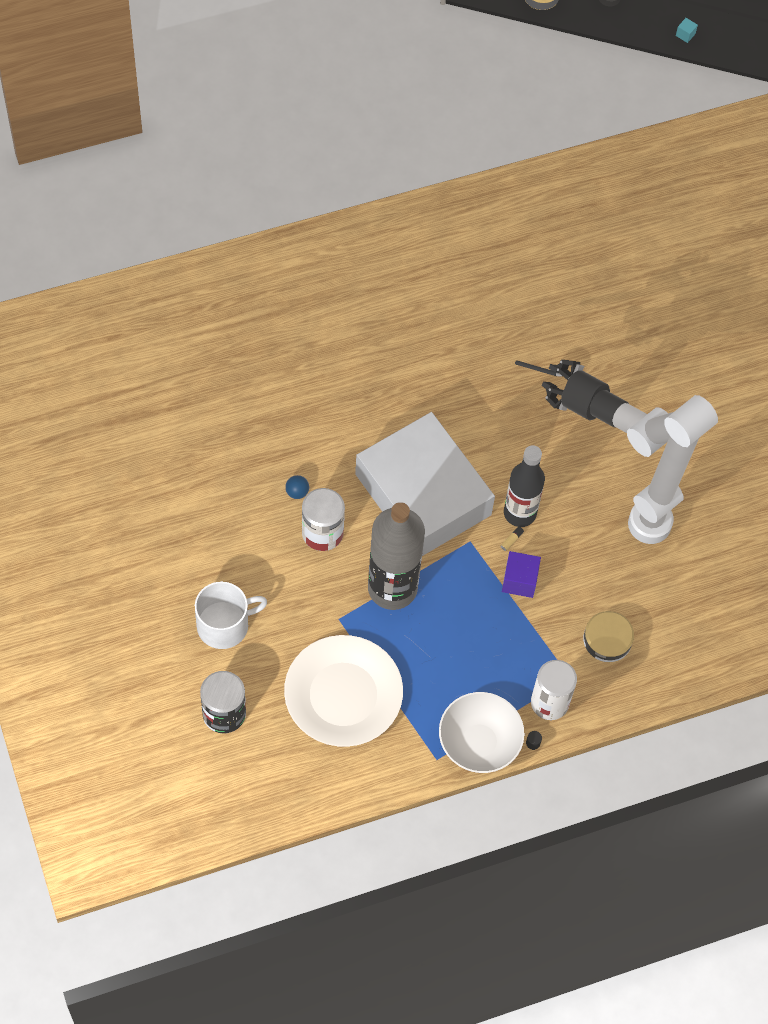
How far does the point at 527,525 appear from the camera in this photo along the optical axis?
3932 millimetres

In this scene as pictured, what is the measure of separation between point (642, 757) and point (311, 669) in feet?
3.125

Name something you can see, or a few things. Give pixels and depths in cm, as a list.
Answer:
- mug (224, 614): 383.5 cm
- ball (297, 487): 390.5 cm

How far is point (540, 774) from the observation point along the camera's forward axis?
174.42 inches

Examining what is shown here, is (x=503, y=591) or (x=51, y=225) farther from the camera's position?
(x=51, y=225)

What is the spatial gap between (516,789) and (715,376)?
939 millimetres

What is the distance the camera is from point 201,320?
409.1 cm

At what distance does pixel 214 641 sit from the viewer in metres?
3.784

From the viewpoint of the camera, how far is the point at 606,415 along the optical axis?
12.418 ft

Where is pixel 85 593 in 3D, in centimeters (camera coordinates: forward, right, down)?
(384.6, -52.0, 14.2)

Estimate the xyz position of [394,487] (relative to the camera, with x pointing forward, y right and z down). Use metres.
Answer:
(3.868, 0.018, -0.043)

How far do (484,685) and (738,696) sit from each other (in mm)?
439

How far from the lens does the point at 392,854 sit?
4.347 metres

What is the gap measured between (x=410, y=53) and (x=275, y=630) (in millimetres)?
1882

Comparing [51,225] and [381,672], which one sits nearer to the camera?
[381,672]

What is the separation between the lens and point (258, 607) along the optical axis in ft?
12.511

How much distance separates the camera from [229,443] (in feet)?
13.067
